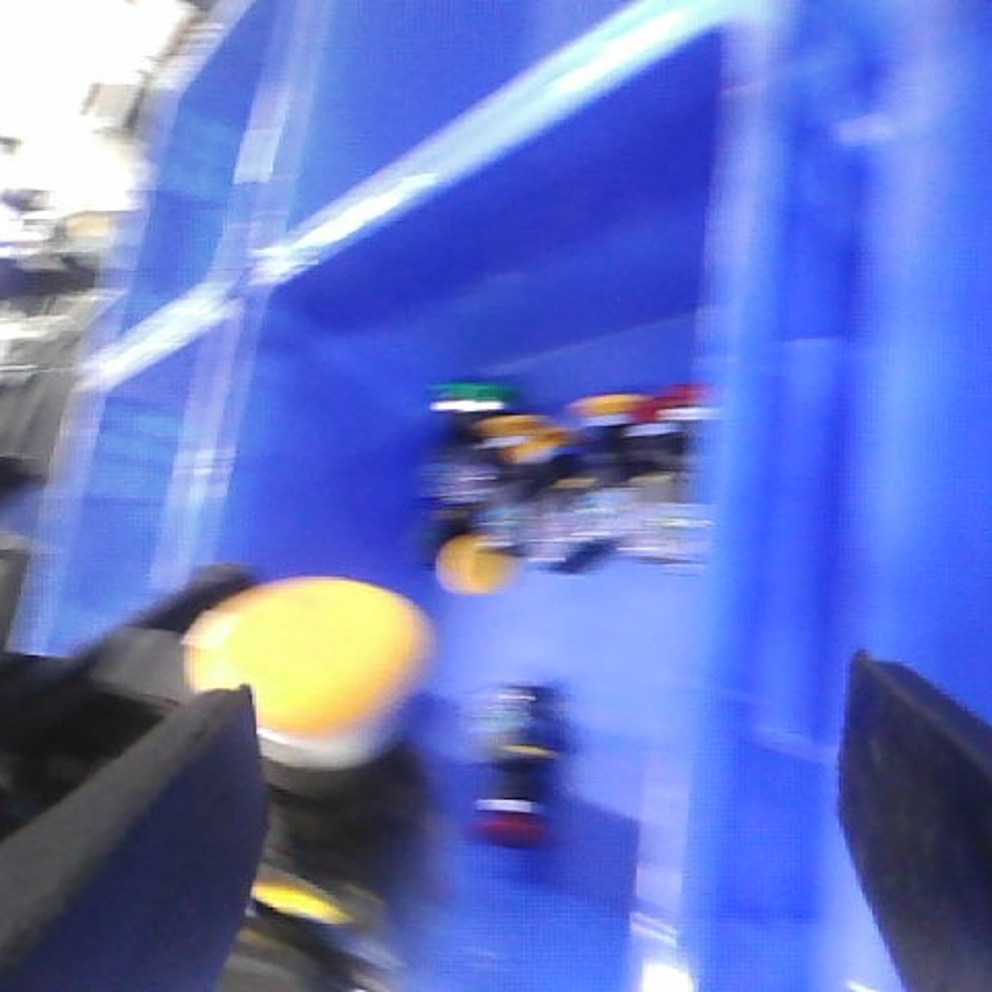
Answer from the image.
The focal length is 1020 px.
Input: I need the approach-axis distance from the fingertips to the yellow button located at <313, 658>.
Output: 0.073 meters.
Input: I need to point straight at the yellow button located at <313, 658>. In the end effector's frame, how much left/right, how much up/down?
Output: Left by 0.046 meters, down by 0.032 meters.
